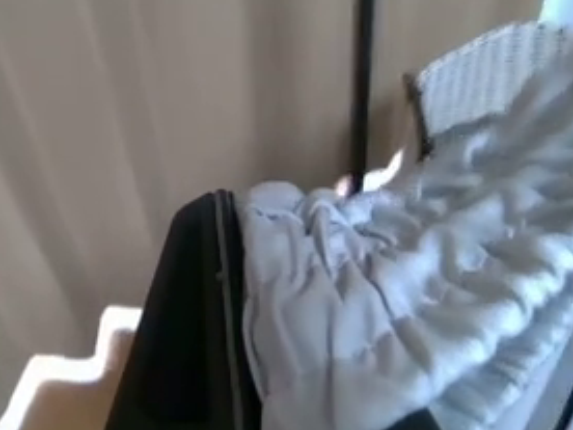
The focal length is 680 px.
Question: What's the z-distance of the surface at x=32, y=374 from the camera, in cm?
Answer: The estimated depth of the surface at x=32, y=374 from the camera is 106.9cm.

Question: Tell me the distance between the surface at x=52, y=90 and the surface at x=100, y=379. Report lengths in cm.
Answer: The segment joining the surface at x=52, y=90 and the surface at x=100, y=379 has a length of 54.8cm.

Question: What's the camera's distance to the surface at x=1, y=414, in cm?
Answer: In camera coordinates, the surface at x=1, y=414 has a depth of 106.6cm.

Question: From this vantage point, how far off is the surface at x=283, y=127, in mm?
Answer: In camera coordinates, the surface at x=283, y=127 has a depth of 1129mm.

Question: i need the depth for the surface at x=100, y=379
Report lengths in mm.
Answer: In camera coordinates, the surface at x=100, y=379 has a depth of 1141mm.

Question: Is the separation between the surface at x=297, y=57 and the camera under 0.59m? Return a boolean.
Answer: false

